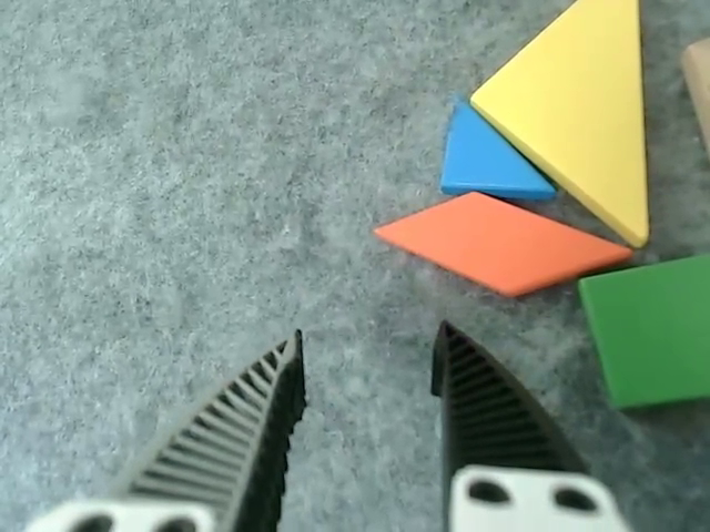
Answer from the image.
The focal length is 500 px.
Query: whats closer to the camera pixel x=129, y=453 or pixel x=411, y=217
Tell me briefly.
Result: Pixel x=411, y=217 is closer to the camera.
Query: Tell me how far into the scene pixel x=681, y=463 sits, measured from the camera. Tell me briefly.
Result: It's roughly 12.6 cm from the lens.
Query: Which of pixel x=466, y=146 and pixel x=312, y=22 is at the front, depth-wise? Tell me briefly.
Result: Pixel x=466, y=146 is closest.
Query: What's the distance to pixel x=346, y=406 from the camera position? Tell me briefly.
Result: Roughly 15.6 cm.
